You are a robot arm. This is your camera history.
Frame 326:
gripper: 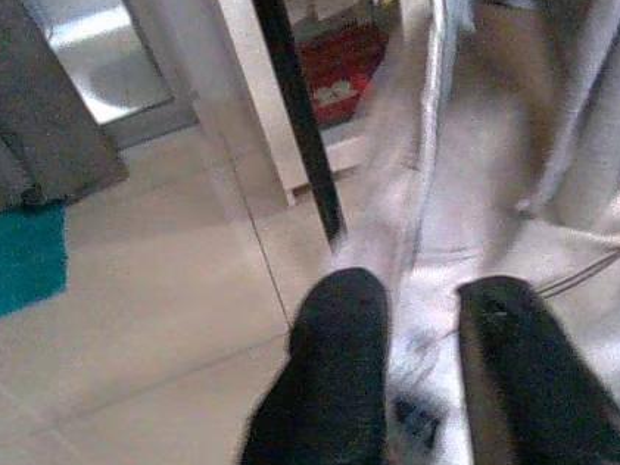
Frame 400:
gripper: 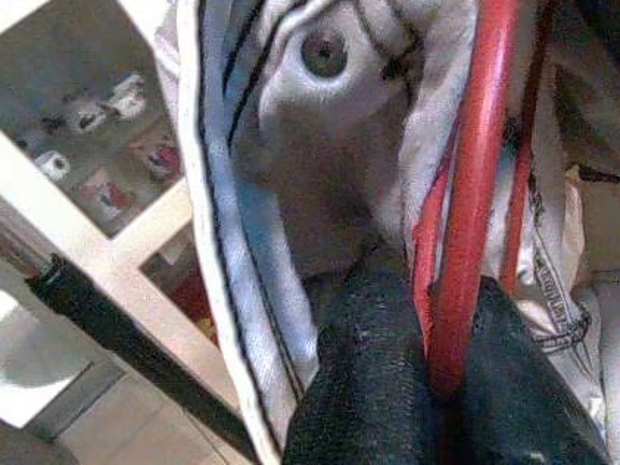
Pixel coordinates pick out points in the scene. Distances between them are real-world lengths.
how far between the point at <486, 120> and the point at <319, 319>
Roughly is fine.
about 50mm
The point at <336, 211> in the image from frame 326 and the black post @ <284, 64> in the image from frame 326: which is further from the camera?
the point at <336, 211> in the image from frame 326
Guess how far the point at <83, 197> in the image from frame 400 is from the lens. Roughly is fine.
about 909mm
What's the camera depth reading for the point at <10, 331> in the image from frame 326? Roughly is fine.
about 1122mm
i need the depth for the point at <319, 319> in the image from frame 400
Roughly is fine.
about 105mm
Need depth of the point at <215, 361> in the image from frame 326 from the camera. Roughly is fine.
about 975mm
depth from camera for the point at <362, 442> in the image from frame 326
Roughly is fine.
about 61mm
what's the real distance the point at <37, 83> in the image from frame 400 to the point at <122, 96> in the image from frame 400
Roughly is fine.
about 119mm
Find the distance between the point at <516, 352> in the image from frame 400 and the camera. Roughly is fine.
about 65mm
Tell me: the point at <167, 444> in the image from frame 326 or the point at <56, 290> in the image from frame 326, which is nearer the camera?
the point at <167, 444> in the image from frame 326
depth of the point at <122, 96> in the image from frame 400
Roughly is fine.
about 973mm
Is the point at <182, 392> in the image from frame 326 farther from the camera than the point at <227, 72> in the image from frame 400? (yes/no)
yes
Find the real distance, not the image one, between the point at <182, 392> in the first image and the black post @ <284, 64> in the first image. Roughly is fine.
about 645mm
